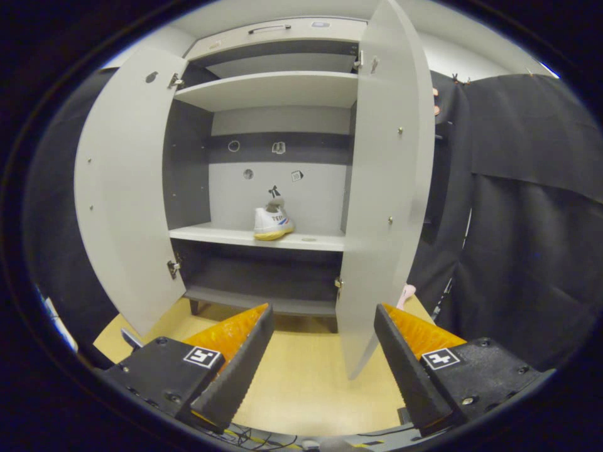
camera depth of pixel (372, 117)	10 in
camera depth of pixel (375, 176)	10 in
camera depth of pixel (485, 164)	25 in
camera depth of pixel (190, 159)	21 in
